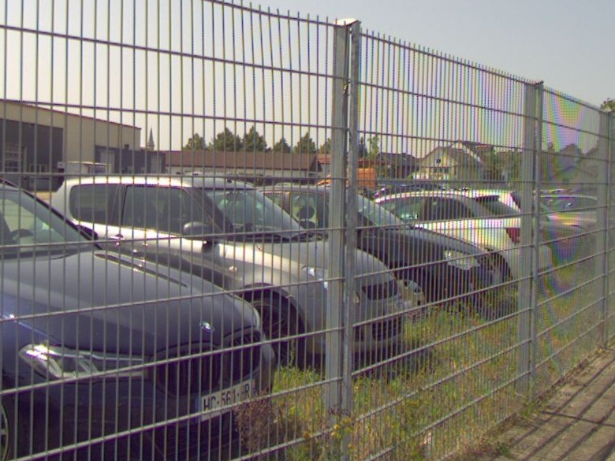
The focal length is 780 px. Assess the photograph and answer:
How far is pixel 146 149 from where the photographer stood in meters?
2.40

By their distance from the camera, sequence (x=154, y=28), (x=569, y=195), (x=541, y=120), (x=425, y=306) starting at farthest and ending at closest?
(x=425, y=306)
(x=569, y=195)
(x=541, y=120)
(x=154, y=28)

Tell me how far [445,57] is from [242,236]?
1725mm

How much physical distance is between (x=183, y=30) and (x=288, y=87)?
517 millimetres

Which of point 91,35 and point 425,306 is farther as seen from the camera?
point 425,306

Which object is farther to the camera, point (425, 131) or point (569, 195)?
point (569, 195)

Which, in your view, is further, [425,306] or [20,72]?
[425,306]

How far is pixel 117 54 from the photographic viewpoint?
2.35m

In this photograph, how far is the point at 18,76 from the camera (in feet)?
6.78

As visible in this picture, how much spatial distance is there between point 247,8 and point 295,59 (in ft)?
0.96

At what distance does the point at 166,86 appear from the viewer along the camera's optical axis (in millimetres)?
2504

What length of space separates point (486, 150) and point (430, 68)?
896 millimetres

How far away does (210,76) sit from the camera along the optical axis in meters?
2.68

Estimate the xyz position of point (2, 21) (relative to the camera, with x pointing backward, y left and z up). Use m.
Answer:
(-2.01, 0.83, 0.55)

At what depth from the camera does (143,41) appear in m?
2.46

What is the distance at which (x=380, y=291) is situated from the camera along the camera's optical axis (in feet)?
22.0

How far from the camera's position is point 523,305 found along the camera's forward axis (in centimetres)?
946

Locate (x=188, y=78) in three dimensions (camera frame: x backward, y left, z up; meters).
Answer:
(-2.59, 0.40, 0.49)

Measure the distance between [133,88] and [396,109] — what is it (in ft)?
4.74

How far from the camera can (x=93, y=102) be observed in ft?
7.50

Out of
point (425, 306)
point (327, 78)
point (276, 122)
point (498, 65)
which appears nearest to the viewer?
point (276, 122)

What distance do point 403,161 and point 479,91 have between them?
1058mm

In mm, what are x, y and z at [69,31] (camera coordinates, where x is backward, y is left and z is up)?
(-2199, 697, 563)
